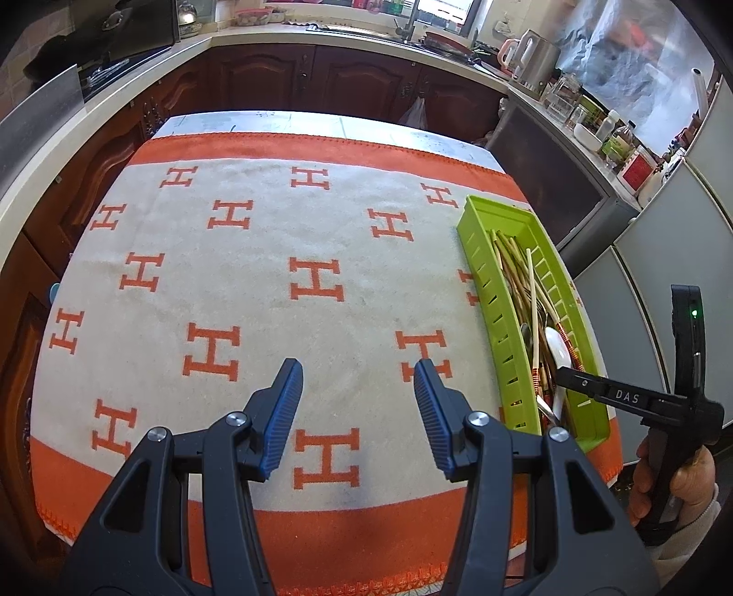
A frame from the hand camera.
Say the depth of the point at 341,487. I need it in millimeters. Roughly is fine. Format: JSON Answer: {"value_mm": 160}
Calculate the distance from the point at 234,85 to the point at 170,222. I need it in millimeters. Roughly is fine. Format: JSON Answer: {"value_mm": 779}
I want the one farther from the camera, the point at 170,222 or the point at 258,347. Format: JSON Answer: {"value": "point at 170,222"}
